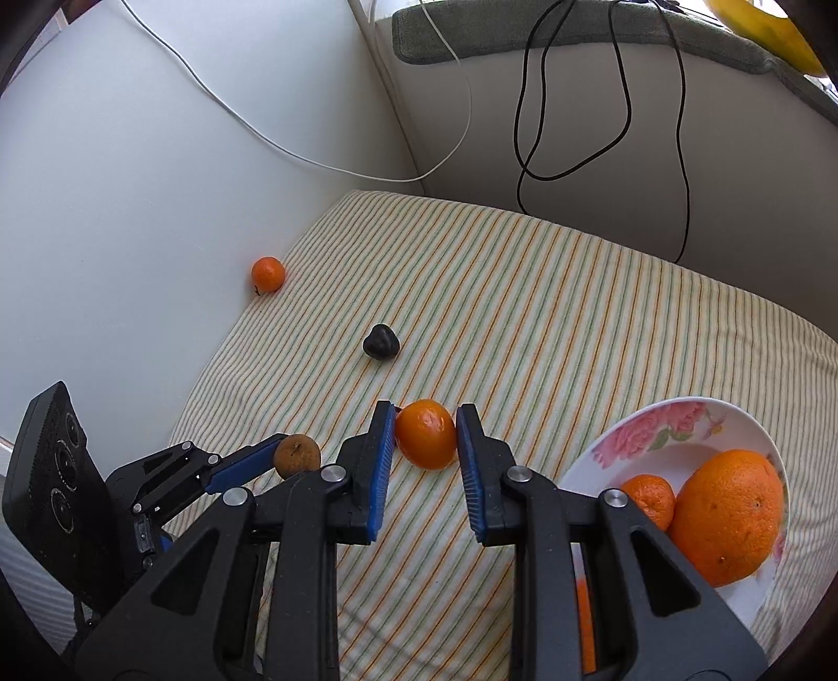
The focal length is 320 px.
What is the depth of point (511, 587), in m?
0.132
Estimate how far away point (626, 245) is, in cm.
36.4
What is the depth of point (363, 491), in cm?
7.4
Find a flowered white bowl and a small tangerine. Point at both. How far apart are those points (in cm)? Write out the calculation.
Flowered white bowl: pixel (680, 425), depth ≈ 12.9 cm
Small tangerine: pixel (425, 435), depth ≈ 12.1 cm
Difference in the image plane ≈ 14.2 cm
Depth difference = 12.9 - 12.1 = 0.8 cm
Total distance = sqrt(difference in the image plane^2 + depth difference^2) = sqrt(14.2^2 + 0.8^2) = 14.2 cm
